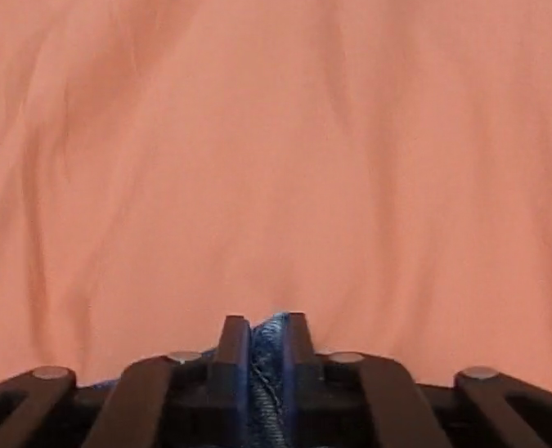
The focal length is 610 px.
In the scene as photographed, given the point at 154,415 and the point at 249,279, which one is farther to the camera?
the point at 249,279

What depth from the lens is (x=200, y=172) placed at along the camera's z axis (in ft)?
0.744

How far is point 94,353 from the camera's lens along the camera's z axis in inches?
7.34

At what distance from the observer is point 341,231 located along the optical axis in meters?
0.209

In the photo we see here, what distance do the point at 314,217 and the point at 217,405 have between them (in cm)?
12.8

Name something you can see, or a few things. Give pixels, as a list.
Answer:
- blue denim [273, 380]

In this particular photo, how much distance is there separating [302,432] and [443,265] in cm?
12.2

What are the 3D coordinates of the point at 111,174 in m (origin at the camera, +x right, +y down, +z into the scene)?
(-0.063, -0.018, 0.228)

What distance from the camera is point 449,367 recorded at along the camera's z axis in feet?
0.593

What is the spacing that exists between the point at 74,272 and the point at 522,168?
0.171m

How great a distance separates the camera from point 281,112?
0.794 ft

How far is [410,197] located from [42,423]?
0.549 feet

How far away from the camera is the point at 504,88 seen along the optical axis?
247 mm

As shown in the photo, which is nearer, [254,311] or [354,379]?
[354,379]

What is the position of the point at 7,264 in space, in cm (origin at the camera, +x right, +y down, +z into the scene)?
(-9.7, 1.6, 20.6)

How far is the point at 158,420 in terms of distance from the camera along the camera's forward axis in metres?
0.077

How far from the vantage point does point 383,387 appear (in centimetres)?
8.8
